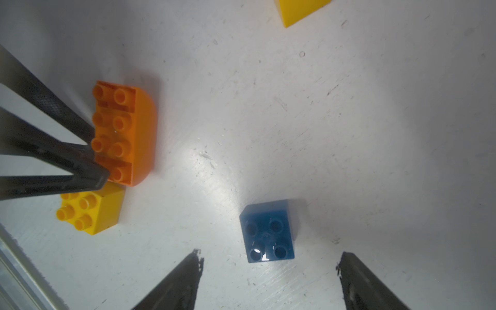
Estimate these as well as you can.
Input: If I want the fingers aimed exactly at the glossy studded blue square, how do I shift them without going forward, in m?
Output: 0.001 to the right, 0.008 up
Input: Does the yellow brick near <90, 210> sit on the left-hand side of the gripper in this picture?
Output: Yes
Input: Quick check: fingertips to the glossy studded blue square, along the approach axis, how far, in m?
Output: 0.020
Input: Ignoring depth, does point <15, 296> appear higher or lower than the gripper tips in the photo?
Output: Lower
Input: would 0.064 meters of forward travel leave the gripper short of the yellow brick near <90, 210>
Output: No
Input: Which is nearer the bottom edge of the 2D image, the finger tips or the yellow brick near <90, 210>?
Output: The finger tips
